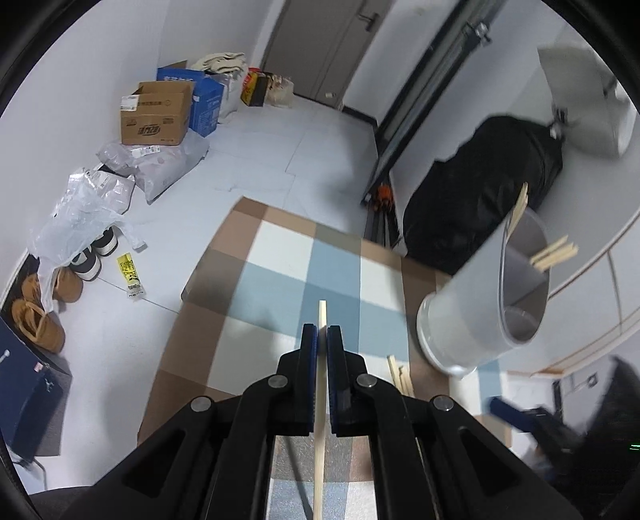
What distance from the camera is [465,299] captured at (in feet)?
0.671

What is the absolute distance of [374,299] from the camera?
27.6cm

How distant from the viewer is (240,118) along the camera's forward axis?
1.237 m

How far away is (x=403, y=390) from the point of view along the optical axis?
0.718 ft

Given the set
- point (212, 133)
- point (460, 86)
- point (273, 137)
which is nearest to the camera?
point (460, 86)

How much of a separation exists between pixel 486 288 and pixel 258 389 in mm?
198

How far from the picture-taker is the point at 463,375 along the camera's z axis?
24.1cm

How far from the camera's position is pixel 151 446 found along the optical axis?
1.74 inches

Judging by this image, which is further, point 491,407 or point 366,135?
point 366,135

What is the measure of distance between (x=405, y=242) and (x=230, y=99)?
3.907 ft

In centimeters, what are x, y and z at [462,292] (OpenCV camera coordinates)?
(13.9, 1.8, 21.1)

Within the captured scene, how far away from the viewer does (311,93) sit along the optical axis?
1869mm

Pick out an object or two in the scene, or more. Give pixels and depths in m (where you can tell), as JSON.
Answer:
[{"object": "lone chopstick", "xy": [320, 408]}, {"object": "table", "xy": [280, 256], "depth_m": 0.257}]

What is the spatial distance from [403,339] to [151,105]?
0.989 m

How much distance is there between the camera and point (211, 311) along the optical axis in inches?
7.71

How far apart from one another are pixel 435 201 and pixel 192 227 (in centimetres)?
71.6

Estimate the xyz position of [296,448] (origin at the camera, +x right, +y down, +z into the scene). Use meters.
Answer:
(-0.018, 0.137, 0.158)

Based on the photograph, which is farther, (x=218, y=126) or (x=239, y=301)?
(x=218, y=126)
